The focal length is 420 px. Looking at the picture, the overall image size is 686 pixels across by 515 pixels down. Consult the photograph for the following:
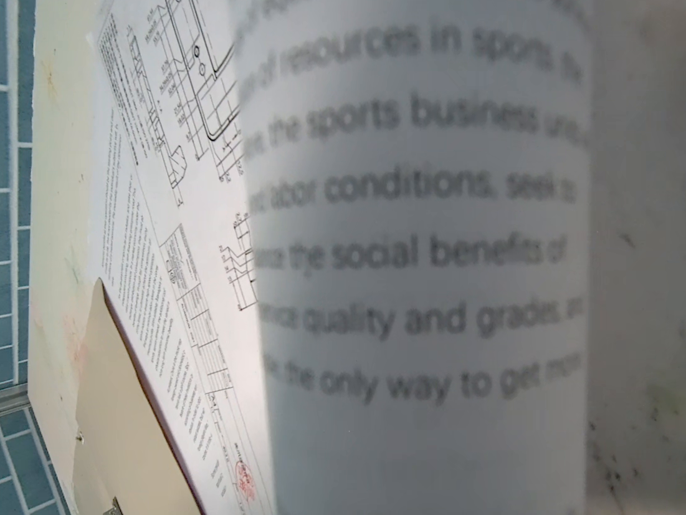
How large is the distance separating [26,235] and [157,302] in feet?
1.293

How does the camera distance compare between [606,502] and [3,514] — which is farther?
[3,514]

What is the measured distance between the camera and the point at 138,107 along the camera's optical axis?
260 millimetres

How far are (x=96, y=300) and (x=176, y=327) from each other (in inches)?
5.80

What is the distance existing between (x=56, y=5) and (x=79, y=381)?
346 mm

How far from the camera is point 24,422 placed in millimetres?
845

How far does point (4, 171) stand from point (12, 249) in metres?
0.130

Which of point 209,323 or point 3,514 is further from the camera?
point 3,514

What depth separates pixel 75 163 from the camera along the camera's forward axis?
36.9 cm

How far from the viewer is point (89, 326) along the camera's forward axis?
409mm

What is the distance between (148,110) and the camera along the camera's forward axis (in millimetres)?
251

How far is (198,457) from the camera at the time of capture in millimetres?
282

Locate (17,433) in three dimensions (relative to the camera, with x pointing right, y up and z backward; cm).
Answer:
(-56.5, -29.8, -83.3)

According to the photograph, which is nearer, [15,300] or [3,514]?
[15,300]

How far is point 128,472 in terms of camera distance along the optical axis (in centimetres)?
40.0

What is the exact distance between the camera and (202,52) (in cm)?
20.4

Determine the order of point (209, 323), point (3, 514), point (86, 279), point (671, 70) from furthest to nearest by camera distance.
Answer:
point (3, 514), point (86, 279), point (209, 323), point (671, 70)

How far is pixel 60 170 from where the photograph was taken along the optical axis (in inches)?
15.79

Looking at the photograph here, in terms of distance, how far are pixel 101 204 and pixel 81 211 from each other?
5.1 centimetres

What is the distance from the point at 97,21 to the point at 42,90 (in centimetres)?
14.7

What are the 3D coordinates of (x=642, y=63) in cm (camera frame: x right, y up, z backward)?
(5.9, 3.6, -7.7)

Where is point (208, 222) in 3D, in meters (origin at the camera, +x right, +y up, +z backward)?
(-0.062, 0.014, -0.222)

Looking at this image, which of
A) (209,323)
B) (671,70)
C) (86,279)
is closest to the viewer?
(671,70)
